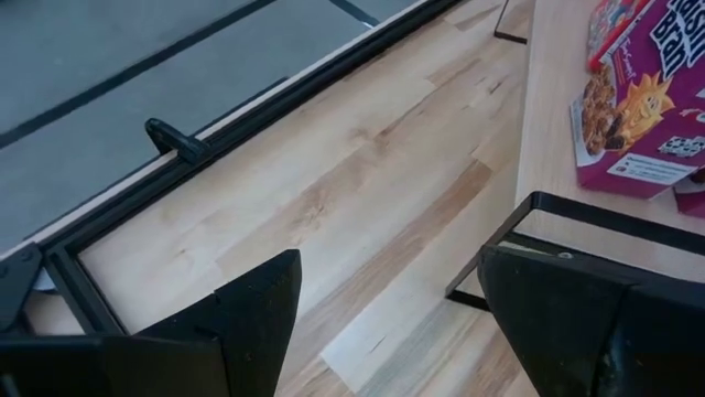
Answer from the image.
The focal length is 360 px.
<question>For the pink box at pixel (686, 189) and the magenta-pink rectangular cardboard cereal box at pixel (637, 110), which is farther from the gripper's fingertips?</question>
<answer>The pink box</answer>
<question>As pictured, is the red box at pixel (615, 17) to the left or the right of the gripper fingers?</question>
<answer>Right</answer>
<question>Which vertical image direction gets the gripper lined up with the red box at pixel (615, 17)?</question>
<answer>Up</answer>
